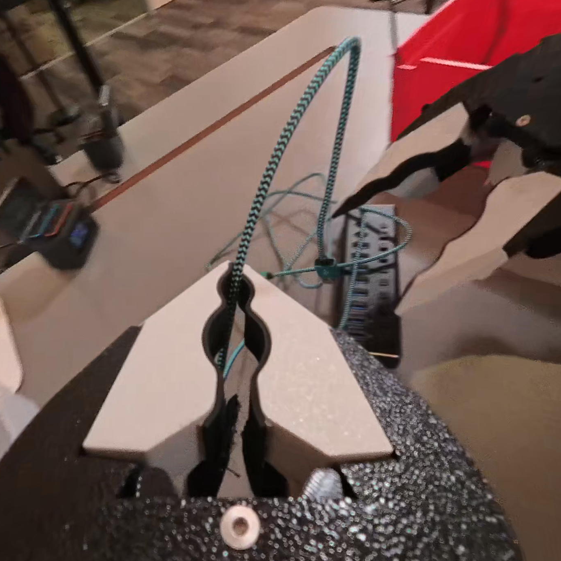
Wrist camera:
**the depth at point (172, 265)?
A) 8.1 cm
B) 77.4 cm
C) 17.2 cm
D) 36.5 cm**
D)

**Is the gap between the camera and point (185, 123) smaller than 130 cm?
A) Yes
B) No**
A)

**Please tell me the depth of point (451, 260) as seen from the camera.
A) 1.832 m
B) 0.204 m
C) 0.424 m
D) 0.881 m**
B)

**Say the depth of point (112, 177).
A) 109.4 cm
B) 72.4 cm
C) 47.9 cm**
C)

